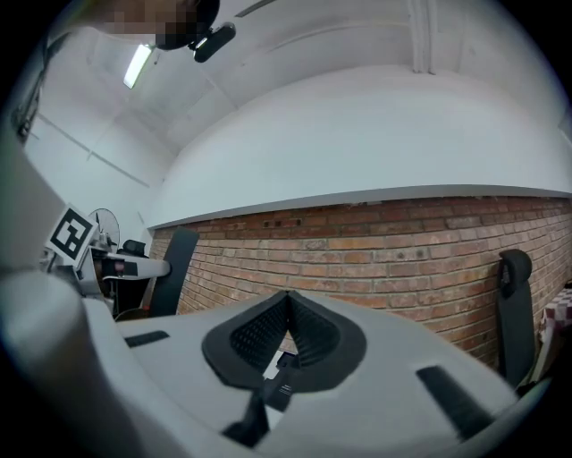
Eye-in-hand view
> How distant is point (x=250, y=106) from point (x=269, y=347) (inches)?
79.8 inches.
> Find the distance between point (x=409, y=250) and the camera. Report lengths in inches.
16.6 inches.
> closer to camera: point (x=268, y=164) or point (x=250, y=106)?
Point (x=268, y=164).
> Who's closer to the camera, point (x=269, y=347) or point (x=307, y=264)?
Point (x=269, y=347).
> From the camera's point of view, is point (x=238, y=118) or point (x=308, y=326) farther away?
Point (x=238, y=118).
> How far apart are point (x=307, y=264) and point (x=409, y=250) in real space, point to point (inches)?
16.9 inches.
